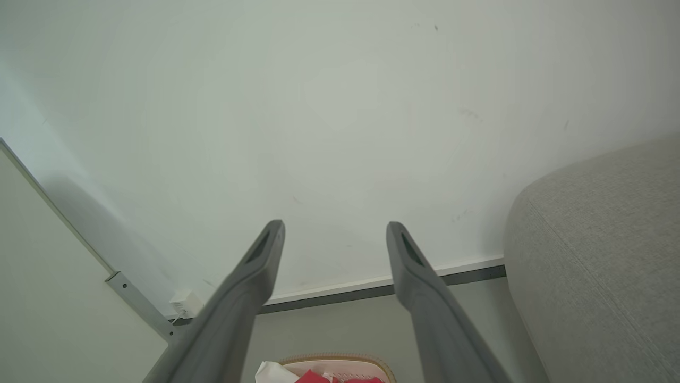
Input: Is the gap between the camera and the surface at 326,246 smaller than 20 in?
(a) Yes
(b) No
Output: b
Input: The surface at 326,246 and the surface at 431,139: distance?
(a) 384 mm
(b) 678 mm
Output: a
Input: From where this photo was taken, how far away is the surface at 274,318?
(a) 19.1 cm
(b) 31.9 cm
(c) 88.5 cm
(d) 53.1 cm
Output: c
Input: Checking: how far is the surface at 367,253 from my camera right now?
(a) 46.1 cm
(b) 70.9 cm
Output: b
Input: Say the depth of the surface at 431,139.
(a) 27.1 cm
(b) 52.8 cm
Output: b
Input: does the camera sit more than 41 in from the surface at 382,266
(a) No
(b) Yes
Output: a
